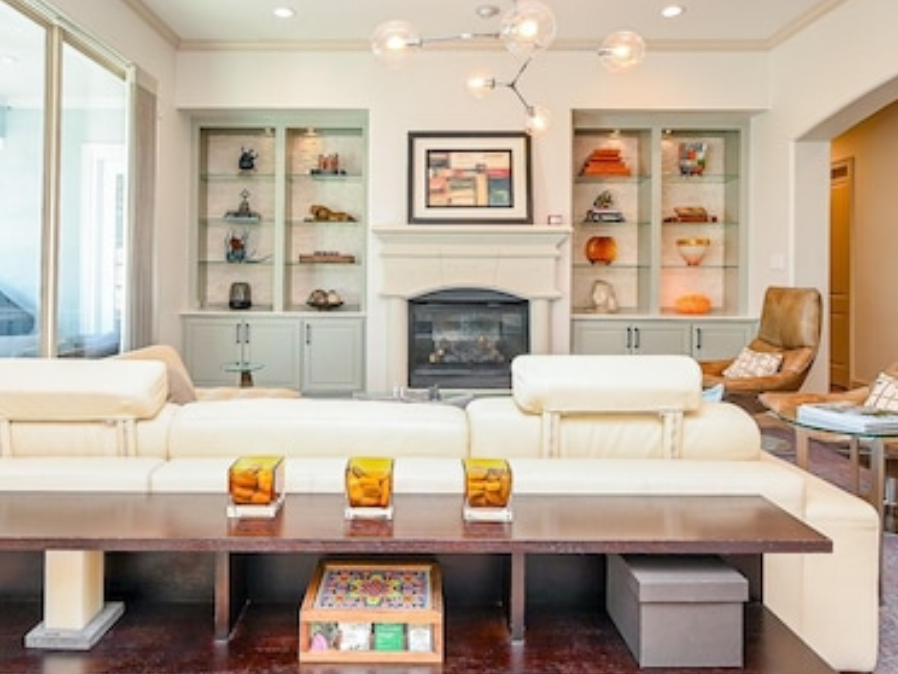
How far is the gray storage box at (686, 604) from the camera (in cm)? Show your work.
Endpoints: (605, 600), (748, 600)
Real size ≈ 25.8 cm
Apparent size = 748 - 605 = 143 px
Focal length ≈ 680 px
Depth = focal length · real size / apparent size = 680 · 25.8 / 143 = 122.7 cm
